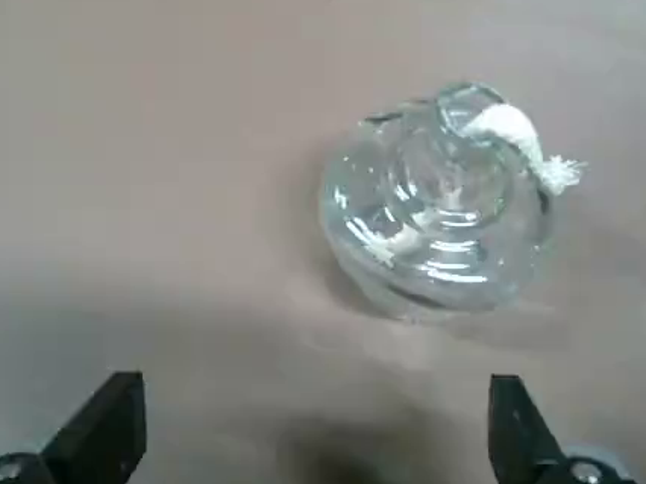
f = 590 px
<question>What would it take, sideways and vertically, for the arm to point at the alcohol lamp in mm? Reply in plain English.</question>
<answer>39 mm right and 39 mm up should do it.</answer>
<question>By how much should the gripper move forward to bring its tips level with the alcohol lamp in mm? Reply in plain English.</question>
<answer>Something like 56 mm.</answer>
